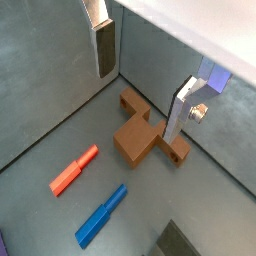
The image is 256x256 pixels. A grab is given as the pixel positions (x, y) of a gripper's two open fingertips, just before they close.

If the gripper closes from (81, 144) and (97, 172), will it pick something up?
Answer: Yes

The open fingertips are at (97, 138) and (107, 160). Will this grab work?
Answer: No

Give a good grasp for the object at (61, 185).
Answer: [[63, 161], [96, 173]]

